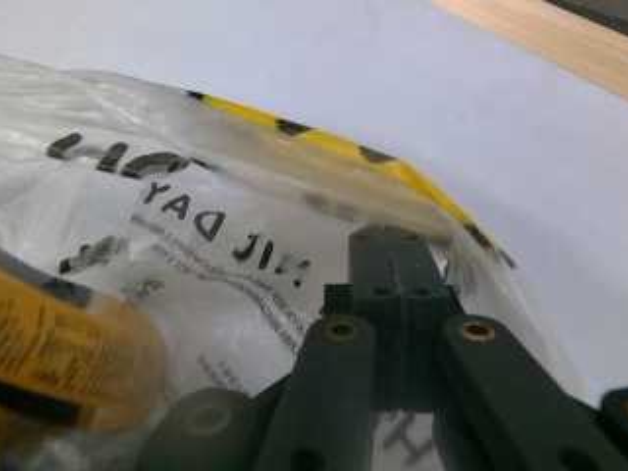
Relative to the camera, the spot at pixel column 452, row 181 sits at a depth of 7.9 in.
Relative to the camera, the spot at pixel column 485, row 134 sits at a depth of 8.2 in.
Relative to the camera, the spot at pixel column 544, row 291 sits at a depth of 6.6 in.
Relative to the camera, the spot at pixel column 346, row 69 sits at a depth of 9.8 in.
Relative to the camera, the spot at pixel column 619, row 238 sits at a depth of 6.7 in.
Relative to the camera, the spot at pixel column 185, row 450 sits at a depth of 2.0 in.
